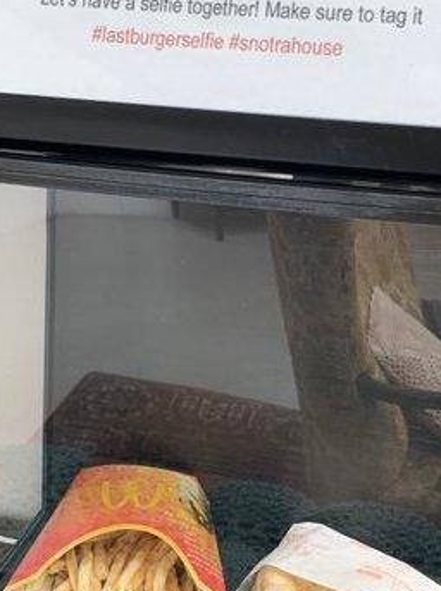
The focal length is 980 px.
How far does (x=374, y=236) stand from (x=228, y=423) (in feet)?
0.86

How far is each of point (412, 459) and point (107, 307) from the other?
285 mm

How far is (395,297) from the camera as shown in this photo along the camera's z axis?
618mm

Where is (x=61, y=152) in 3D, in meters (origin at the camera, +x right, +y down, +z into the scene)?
(-0.10, -0.09, 0.58)

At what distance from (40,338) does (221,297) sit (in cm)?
16

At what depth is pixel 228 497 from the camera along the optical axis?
2.60ft

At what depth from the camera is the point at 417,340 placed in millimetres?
632

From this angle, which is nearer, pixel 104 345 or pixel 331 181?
pixel 331 181

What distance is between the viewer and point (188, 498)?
0.78 metres

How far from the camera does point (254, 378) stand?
30.2 inches

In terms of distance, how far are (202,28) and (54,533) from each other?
407 millimetres

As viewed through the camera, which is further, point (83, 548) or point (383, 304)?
point (83, 548)

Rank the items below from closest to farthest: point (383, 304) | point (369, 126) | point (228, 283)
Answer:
point (369, 126) < point (383, 304) < point (228, 283)

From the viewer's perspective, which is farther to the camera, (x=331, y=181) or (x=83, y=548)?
(x=83, y=548)

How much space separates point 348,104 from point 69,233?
0.94 ft

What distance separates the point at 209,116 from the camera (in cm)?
55

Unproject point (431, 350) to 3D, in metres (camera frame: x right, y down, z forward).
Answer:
(0.14, 0.04, 0.63)

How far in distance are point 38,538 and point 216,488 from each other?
144 millimetres

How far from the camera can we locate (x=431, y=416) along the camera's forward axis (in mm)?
652

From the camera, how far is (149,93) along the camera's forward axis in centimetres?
56

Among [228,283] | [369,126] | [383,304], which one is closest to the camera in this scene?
[369,126]

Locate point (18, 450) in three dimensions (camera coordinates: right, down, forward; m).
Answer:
(-0.16, 0.12, 0.79)

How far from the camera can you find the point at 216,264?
2.36 feet
